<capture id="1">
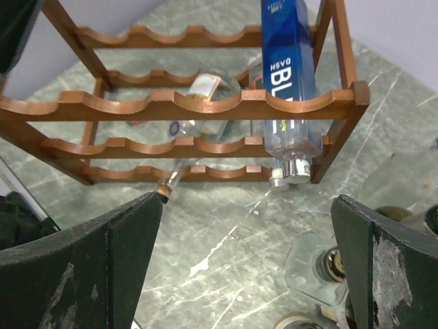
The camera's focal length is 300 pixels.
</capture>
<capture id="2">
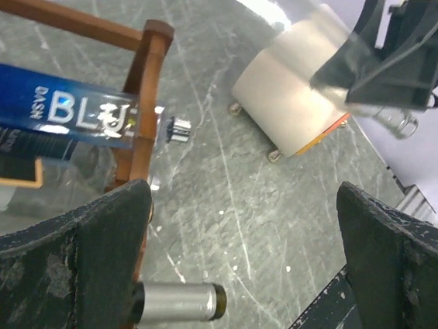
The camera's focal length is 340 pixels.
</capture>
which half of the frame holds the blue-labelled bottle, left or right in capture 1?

Right

